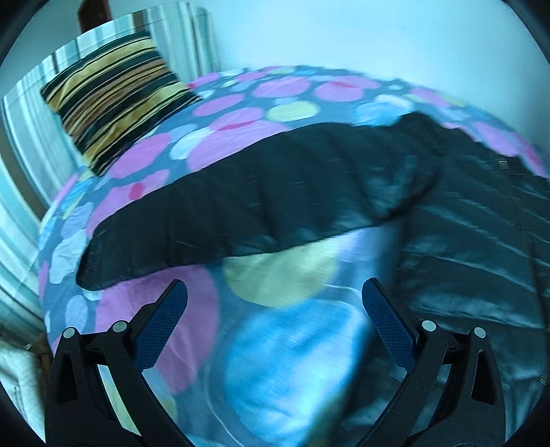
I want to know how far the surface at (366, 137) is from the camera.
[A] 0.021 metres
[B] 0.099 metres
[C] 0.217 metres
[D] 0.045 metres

[C]

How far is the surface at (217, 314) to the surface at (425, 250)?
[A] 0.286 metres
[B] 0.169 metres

[B]

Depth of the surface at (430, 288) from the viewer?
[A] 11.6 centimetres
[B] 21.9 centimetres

[A]

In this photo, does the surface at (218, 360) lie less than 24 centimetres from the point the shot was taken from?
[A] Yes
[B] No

[A]

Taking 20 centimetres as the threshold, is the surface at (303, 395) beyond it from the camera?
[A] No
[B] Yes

[A]

